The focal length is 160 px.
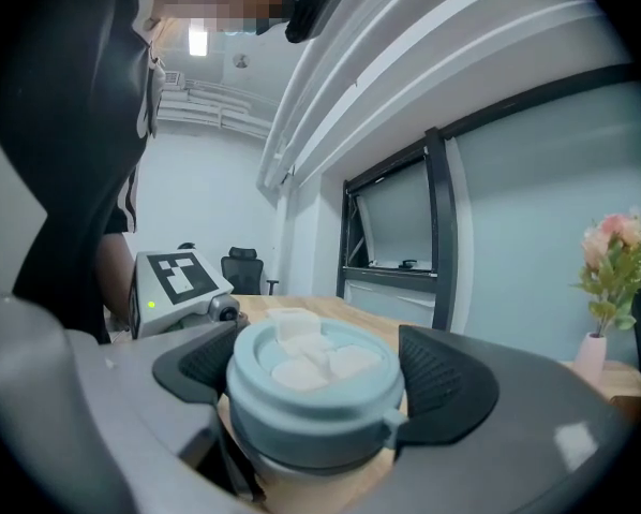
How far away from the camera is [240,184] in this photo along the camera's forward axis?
2.021 m

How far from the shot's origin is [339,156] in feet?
3.790

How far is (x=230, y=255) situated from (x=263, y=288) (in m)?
0.631

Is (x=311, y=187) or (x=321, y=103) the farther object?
(x=311, y=187)

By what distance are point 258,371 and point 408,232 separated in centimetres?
128.5

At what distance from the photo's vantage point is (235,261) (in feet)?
6.140

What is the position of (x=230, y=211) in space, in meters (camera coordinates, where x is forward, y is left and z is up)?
(1.976, 1.223, 0.609)

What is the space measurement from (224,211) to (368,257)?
1.905 m

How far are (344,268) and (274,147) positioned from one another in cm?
131.1

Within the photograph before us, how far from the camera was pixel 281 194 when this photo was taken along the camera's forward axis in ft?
6.290

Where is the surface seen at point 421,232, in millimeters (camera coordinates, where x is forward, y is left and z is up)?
(1017, -706, 165)

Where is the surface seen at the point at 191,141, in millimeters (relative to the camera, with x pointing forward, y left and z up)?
(1601, 1861, 1657)

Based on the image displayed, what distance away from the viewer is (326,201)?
4.687 feet

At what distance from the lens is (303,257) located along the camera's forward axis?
1.576m

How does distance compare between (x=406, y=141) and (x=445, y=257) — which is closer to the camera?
(x=445, y=257)

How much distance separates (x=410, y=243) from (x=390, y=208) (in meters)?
0.320

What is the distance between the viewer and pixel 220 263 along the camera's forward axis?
6.287ft

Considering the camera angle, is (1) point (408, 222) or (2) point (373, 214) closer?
(1) point (408, 222)

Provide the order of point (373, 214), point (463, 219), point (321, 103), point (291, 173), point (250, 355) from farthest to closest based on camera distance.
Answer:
point (291, 173), point (373, 214), point (321, 103), point (463, 219), point (250, 355)

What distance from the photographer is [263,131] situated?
1859 millimetres

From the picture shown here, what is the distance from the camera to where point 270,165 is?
1635 millimetres

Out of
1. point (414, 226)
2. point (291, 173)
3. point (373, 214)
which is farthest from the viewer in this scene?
point (291, 173)

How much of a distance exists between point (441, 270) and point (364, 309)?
0.734m
